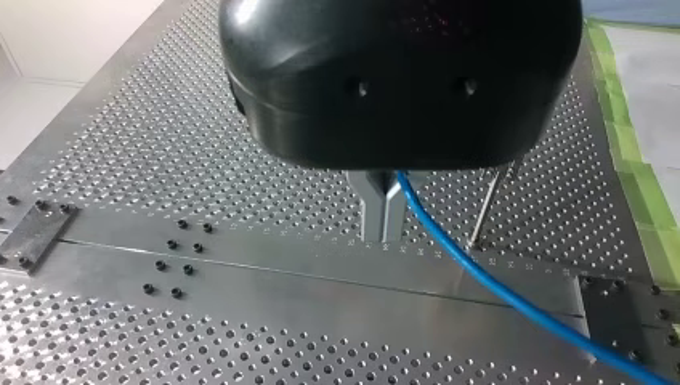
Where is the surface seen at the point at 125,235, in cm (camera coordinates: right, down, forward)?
(-25.0, 3.1, 55.6)

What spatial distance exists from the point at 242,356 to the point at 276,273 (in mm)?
98

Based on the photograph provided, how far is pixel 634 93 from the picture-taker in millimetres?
792

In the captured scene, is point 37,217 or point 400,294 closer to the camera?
point 400,294

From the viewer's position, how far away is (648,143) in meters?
0.701

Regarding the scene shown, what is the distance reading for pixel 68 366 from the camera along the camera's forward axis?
449 mm

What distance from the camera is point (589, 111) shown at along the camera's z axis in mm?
749

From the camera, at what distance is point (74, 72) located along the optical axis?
6.227ft

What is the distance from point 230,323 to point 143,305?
92 mm

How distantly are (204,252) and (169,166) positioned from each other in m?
0.159

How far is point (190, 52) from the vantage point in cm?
83.5

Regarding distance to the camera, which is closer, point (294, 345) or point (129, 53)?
point (294, 345)

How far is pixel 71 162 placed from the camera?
0.637 meters

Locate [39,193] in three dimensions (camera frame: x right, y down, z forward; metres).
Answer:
(-0.374, -0.018, 0.597)

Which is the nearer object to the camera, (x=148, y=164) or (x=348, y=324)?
(x=348, y=324)

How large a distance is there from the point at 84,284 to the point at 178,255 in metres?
0.097

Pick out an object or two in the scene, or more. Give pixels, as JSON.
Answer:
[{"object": "blue cable", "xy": [481, 281]}]

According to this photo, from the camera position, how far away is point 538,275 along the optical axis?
1.760ft
